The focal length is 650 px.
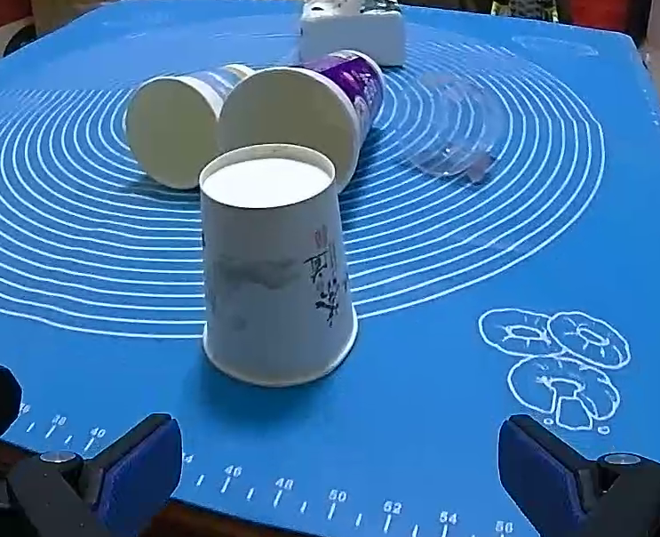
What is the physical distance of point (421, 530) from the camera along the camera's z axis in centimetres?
21.1

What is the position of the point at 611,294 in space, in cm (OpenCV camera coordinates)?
(13.9, 1.3, 30.8)

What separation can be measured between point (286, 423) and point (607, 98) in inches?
16.66

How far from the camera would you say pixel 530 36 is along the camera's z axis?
663 mm

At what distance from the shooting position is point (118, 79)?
576mm

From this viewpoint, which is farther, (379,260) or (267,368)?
(379,260)

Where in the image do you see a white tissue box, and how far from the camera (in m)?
[353,23], 0.547 m

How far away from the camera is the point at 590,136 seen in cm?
45.8

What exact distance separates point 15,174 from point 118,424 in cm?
26.1

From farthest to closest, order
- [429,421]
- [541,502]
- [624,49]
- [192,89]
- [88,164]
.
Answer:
1. [624,49]
2. [88,164]
3. [192,89]
4. [429,421]
5. [541,502]

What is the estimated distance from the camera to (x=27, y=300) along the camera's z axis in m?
0.315

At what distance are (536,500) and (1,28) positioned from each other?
151.3 cm

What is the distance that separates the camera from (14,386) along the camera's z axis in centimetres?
15.6

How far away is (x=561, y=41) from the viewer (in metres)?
0.654

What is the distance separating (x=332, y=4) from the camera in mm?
561

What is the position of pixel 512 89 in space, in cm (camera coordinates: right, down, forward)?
(15.2, -15.0, 53.0)

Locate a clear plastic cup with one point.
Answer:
(455, 143)

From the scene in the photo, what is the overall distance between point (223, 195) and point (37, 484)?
0.535ft

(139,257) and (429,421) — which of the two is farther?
(139,257)
